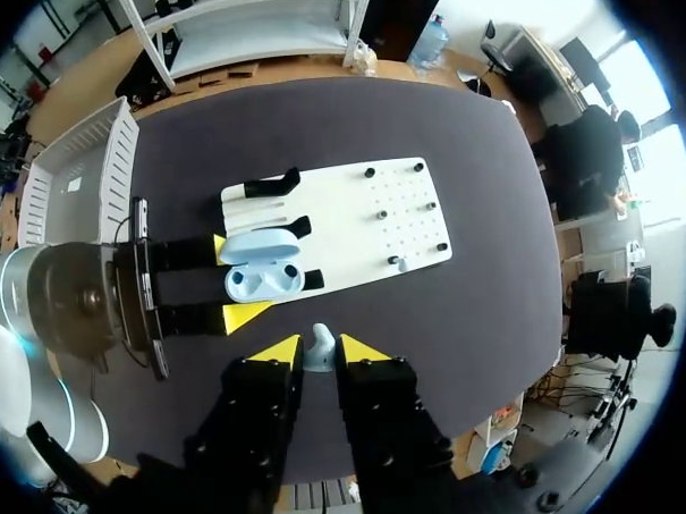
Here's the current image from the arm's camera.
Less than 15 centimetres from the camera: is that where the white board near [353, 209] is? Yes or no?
no
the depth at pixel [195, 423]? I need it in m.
Approximately 0.238 metres.
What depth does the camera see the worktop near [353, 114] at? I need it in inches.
The worktop near [353, 114] sits about 12.8 inches away.
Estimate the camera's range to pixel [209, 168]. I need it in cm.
Somewhere near 27.8 centimetres.
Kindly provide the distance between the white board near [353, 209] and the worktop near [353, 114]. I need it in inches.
~6.4 inches
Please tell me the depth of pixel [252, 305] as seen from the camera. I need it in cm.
Close to 14.7 centimetres.
